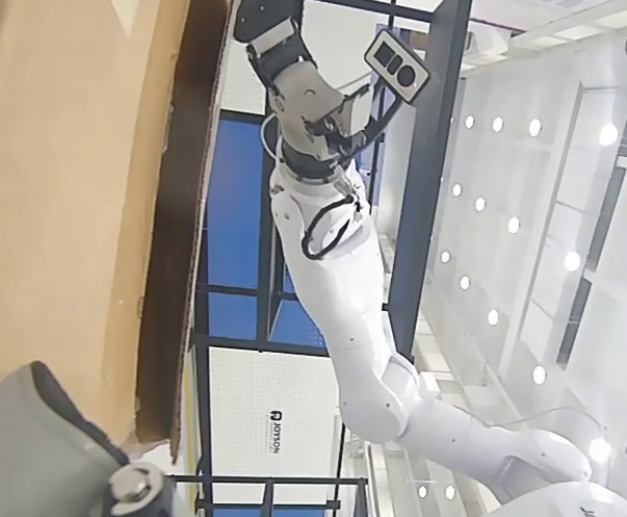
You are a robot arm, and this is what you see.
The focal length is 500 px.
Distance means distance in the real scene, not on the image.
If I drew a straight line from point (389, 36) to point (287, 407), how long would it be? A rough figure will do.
roughly 321 centimeters

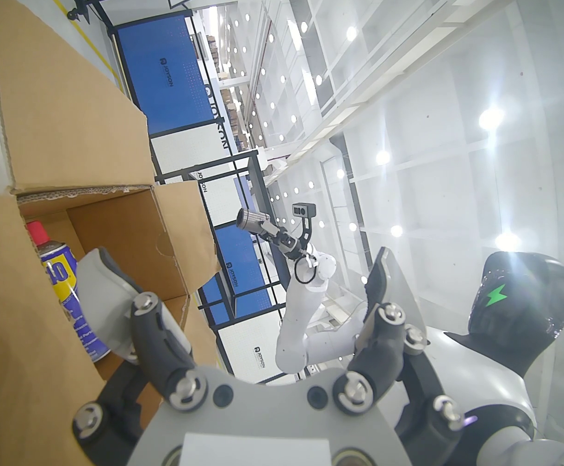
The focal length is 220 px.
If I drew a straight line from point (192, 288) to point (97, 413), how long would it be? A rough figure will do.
roughly 42 centimeters

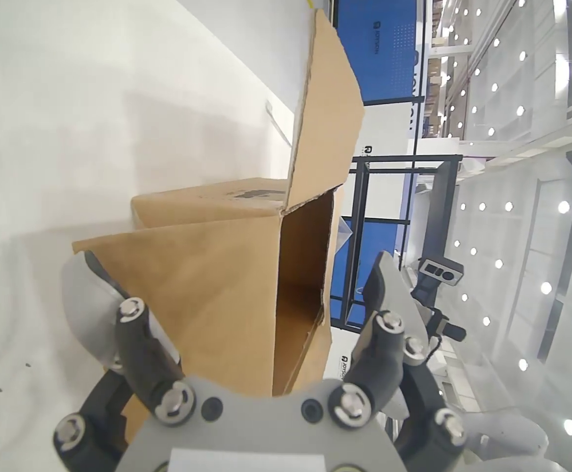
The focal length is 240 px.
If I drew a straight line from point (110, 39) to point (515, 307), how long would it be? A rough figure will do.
roughly 736 centimeters

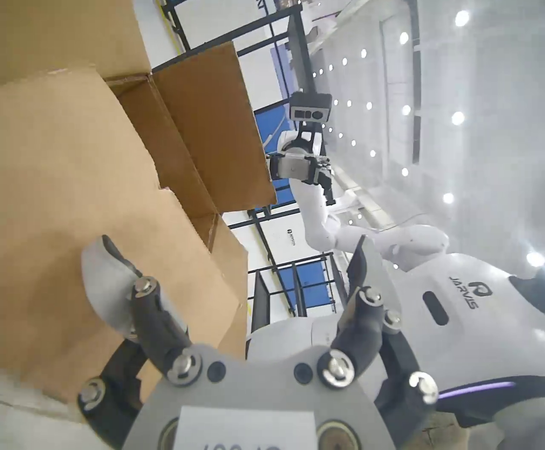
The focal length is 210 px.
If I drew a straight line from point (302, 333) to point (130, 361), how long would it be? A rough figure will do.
roughly 51 centimeters

